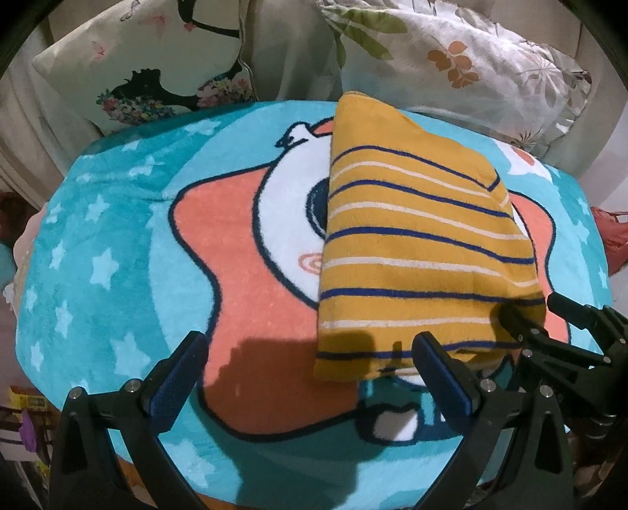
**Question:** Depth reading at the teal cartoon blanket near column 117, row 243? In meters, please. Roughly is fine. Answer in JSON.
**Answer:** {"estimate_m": 0.22}

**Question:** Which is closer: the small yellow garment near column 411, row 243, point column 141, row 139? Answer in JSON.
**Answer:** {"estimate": "small yellow garment near column 411, row 243"}

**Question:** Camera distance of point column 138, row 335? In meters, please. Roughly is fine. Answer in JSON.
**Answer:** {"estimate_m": 0.18}

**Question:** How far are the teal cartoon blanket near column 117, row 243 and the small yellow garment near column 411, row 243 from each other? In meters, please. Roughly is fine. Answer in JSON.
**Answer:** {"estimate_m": 0.30}

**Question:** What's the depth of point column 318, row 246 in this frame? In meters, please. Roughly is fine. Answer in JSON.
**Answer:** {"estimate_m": 0.22}

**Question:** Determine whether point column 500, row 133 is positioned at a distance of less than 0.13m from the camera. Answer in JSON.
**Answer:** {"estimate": false}

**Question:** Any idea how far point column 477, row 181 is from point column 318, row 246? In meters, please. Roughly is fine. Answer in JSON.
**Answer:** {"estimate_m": 0.17}

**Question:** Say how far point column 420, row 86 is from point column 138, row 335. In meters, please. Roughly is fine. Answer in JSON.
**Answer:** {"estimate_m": 0.46}

